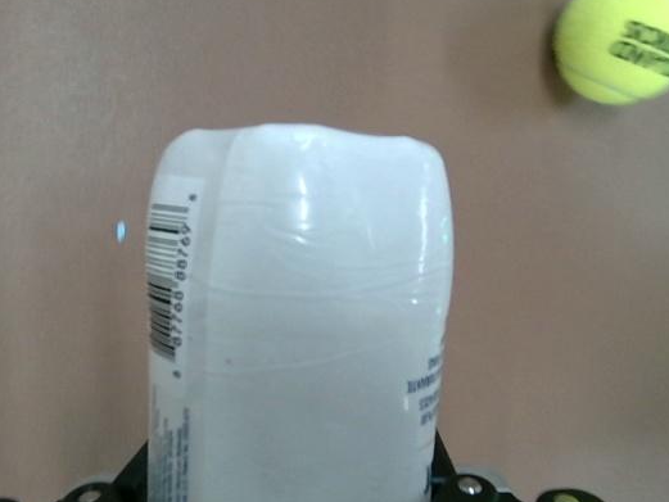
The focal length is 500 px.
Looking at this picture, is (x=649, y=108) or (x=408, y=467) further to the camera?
(x=649, y=108)

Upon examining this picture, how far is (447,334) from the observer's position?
285 mm

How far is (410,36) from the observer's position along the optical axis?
0.844ft

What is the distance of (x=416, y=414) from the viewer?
0.113 metres

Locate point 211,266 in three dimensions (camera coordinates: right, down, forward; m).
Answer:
(-0.026, 0.003, 0.104)

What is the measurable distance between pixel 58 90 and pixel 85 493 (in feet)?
0.541

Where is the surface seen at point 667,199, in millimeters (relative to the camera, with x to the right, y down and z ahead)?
(226, -35, 337)

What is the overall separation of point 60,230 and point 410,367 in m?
0.169

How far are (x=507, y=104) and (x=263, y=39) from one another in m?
0.142

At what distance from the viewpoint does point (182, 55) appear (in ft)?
0.720

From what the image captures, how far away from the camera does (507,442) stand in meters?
0.309

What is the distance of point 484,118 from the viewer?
27.8 cm

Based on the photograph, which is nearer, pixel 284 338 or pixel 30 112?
pixel 284 338

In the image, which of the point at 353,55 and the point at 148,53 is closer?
the point at 148,53

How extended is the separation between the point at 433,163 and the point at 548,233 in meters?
0.212

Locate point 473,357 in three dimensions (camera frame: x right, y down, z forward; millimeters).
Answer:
(81, 63, 293)

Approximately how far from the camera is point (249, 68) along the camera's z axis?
0.230 m

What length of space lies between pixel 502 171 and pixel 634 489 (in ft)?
0.847

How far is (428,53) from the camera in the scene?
0.262 metres

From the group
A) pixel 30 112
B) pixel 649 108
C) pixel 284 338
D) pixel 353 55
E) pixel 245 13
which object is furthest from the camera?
pixel 649 108

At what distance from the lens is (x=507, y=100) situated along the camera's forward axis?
0.928 ft

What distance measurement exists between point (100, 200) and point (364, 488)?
168 millimetres

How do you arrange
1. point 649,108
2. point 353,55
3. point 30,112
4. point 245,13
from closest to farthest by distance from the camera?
point 30,112 < point 245,13 < point 353,55 < point 649,108
